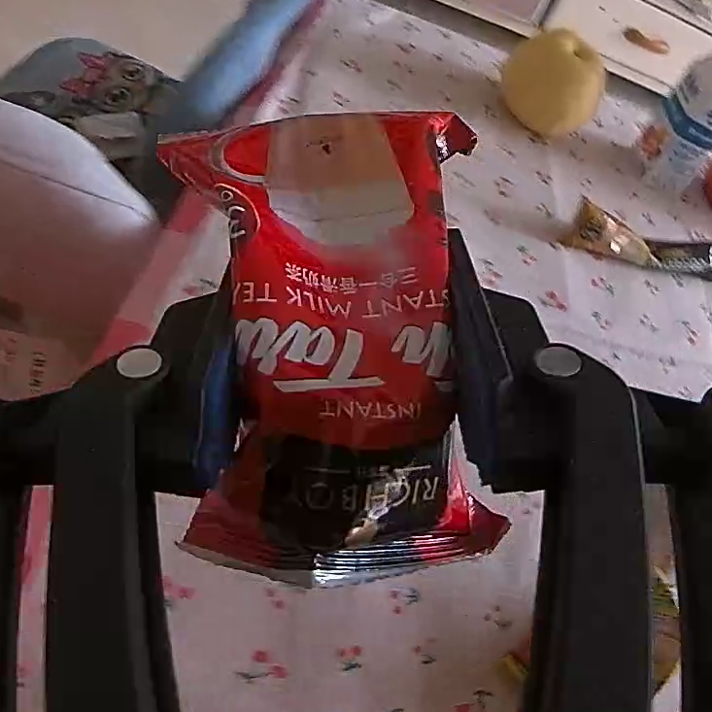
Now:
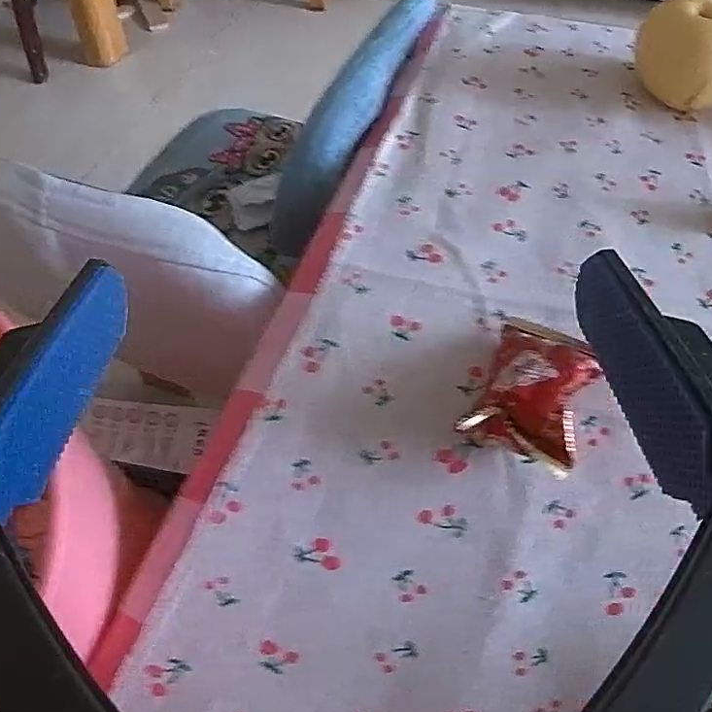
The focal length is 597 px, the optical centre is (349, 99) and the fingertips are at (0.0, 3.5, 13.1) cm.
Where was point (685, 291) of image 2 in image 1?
[526, 288]
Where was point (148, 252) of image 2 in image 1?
[30, 167]
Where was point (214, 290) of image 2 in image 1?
[94, 217]
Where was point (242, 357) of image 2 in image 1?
[121, 288]
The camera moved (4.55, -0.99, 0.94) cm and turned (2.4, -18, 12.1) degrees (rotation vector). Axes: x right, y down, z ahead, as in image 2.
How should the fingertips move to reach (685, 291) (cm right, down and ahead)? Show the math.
Same point in image 1: (526, 288)
Lens distortion: too large to triangulate
Depth ≈ 25.0 cm
Right of the camera ≈ 16.6 cm
Down from the camera ≈ 9.5 cm
From the fingertips = (right, down, depth) − fingertips = (16.6, 9.5, 25.0) − (0.0, 3.5, 13.1) = (16.6, 6.0, 11.9) cm
Would closing now pinch that exact spot? no
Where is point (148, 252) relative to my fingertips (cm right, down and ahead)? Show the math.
Same point in image 1: (30, 167)
Lens distortion: too large to triangulate
Depth ≈ 28.8 cm
Right of the camera ≈ -10.4 cm
Down from the camera ≈ 7.9 cm
From the fingertips = (right, down, depth) − fingertips = (-10.4, 7.9, 28.8) − (0.0, 3.5, 13.1) = (-10.4, 4.4, 15.7) cm
Would closing now pinch that exact spot? no
